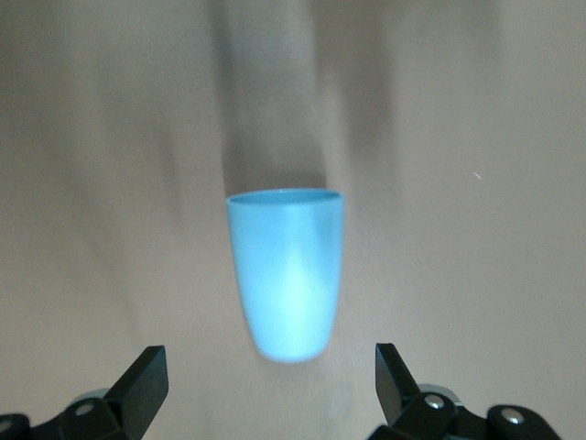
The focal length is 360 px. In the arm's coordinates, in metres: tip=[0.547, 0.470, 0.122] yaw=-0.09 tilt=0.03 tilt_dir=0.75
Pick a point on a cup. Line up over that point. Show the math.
Cup: pixel (287, 269)
Going straight down, the gripper lands at: (275, 305)
Gap right in the image: about 0.008 m
Gap up in the image: about 0.024 m
Image right, in the arm's axes = (cos(yaw), sin(yaw)) = (cos(-0.09), sin(-0.09)) = (0.996, -0.090)
Image up, in the arm's axes = (-sin(yaw), cos(yaw)) = (0.090, 0.996)
Move = gap right * image right + gap up * image up = 0.008 * (0.996, -0.090) + 0.024 * (0.090, 0.996) = (0.010, 0.023) m
New position = tip + move = (0.547, 0.470) + (0.010, 0.023) = (0.557, 0.493) m
Length of the move = sqrt(0.010^2 + 0.023^2) = 0.025 m
Already lined up (within 0.02 m)? 0.025 >= 0.02, so no
